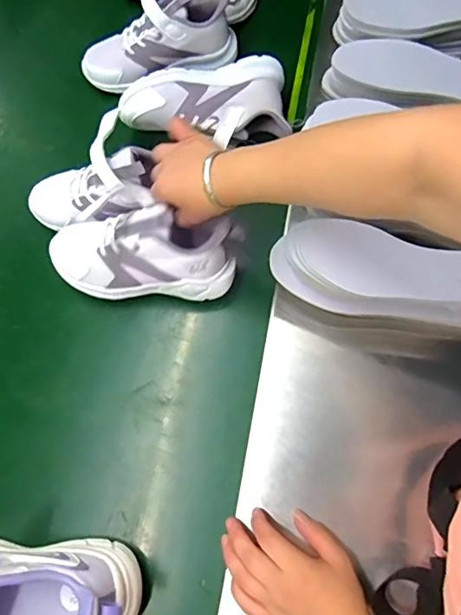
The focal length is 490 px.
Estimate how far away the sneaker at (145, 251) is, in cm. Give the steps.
Edges: (48, 252), (234, 255)
True size parallel to the image plane ~ 20.1 cm
Size in the image = sqrt((234 - 48)**2 + (255 - 252)**2) = 186 px
Distance from the camera = focal length * true size / size in the image = 490 * 20.1 / 186 = 53.0 cm
